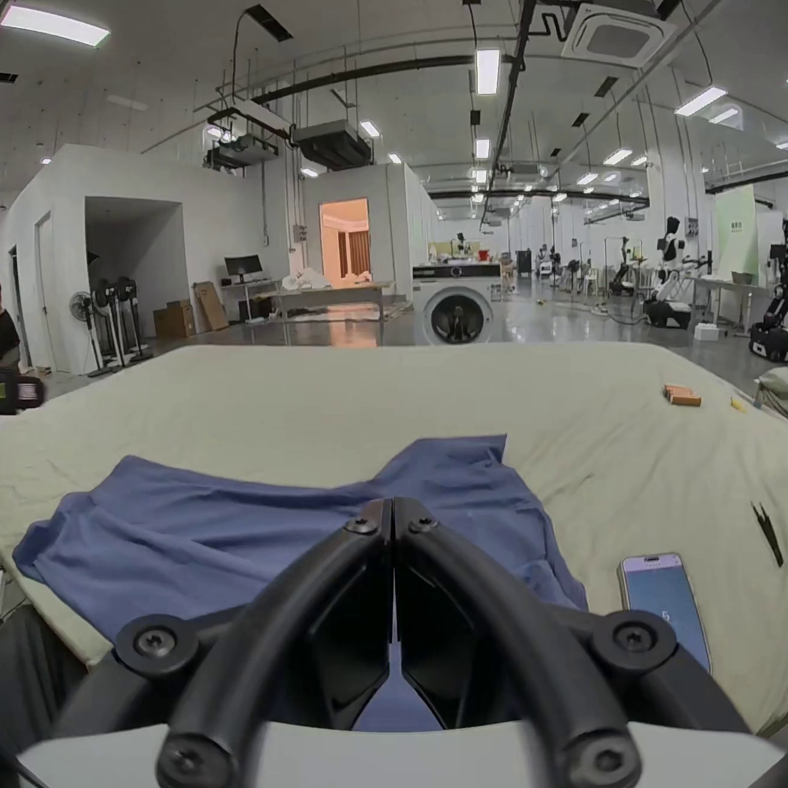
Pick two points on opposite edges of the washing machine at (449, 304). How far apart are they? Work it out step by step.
Actual size ≈ 51.5 cm
Edge pixels: (413, 304), (490, 304)
Size in the image = 490 - 413 = 77 px
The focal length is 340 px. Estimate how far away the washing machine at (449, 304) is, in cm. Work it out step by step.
Distance = focal length × actual size / size in the image = 340 × 51.5 / 77 = 227.4 cm
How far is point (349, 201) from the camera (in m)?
6.987
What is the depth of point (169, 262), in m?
5.056
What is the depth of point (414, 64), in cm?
360.0
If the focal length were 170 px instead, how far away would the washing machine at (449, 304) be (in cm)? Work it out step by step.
Distance = focal length × actual size / size in the image = 170 × 51.5 / 77 = 113.7 cm
